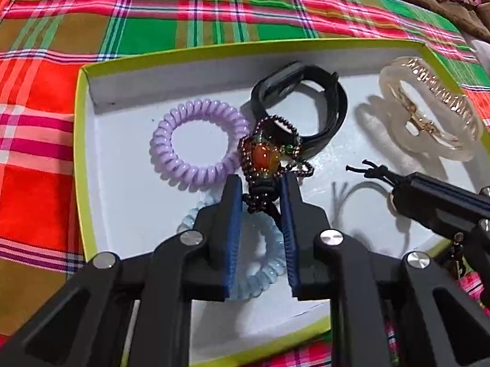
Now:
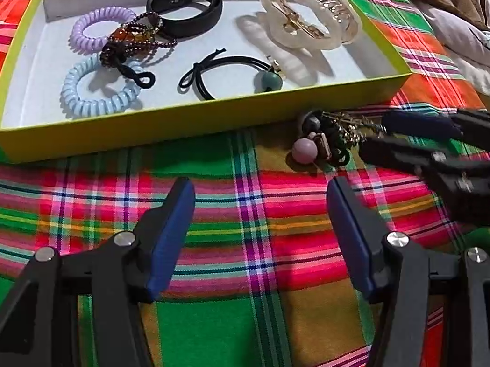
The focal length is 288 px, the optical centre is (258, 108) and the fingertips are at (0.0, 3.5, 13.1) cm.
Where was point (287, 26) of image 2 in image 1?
[409, 125]
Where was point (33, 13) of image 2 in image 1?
[83, 113]
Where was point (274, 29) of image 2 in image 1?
[396, 128]
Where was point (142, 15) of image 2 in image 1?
[259, 125]
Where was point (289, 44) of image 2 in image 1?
[411, 147]
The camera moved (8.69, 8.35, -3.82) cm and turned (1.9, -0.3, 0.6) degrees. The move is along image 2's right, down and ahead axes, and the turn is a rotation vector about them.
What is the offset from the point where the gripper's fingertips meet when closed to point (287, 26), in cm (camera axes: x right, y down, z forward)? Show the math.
Same point in image 1: (409, 125)
Lens distortion: too large to triangulate
Depth by eye ≈ 22.8 cm
Right of the camera ≈ 2.4 cm
Down from the camera ≈ -6.7 cm
Offset = (right, down, depth) − fingertips = (2.4, -6.7, 22.8) − (0.0, 3.5, 13.1) = (2.4, -10.2, 9.7) cm
Would closing now pinch that exact spot? no
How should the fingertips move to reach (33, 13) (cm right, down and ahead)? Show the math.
Same point in image 1: (83, 113)
Lens distortion: too large to triangulate
Depth by eye ≈ 16.0 cm
Right of the camera ≈ -17.2 cm
Down from the camera ≈ -7.2 cm
Offset = (right, down, depth) − fingertips = (-17.2, -7.2, 16.0) − (0.0, 3.5, 13.1) = (-17.2, -10.7, 2.9) cm
Would closing now pinch that exact spot? no
